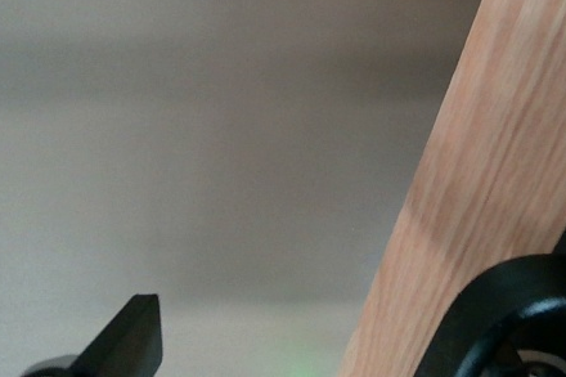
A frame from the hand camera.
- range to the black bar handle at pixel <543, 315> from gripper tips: 7.8cm
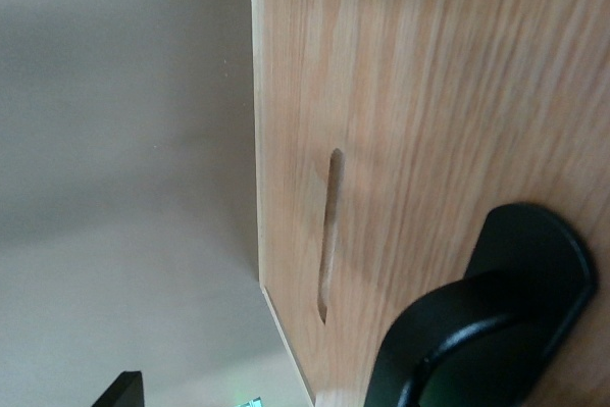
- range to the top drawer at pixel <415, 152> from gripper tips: 10.1cm
